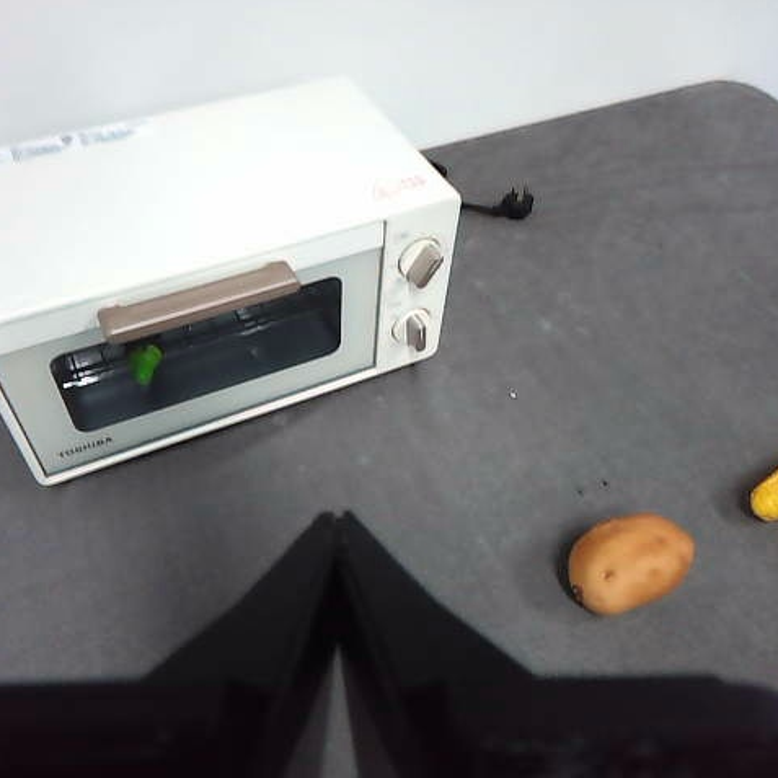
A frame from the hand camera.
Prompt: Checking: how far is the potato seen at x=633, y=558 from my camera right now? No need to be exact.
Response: 52cm

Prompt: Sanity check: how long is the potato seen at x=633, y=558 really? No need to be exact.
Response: 9cm

